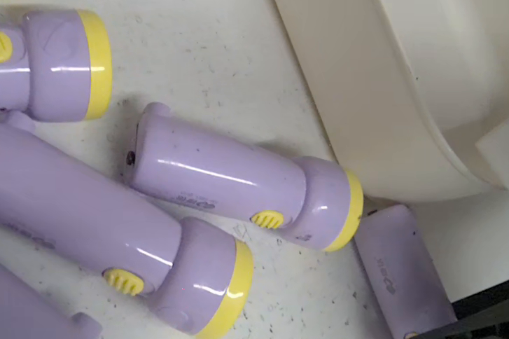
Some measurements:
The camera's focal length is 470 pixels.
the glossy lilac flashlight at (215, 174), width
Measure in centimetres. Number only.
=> 3.4
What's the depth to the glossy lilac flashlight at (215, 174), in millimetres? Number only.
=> 218
